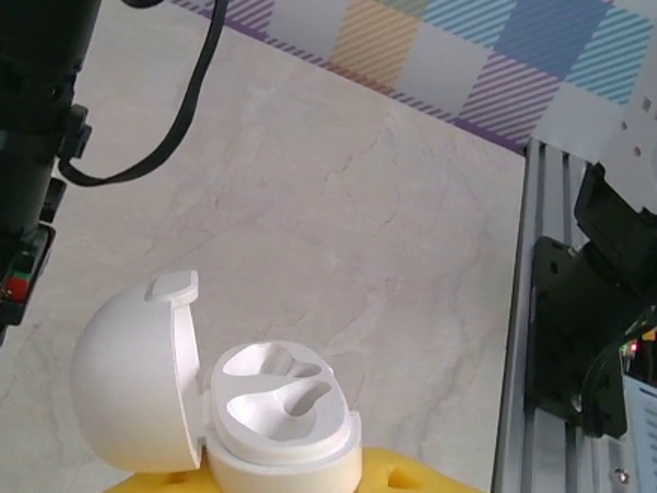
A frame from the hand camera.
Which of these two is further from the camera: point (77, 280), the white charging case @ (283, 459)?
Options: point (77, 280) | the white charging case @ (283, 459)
point (77, 280)
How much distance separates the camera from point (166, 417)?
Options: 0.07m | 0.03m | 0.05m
0.07m
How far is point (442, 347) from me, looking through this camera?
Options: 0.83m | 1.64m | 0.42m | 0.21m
0.42m
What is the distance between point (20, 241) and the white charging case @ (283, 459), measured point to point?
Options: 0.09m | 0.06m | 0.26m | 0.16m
0.16m
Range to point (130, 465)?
0.07m
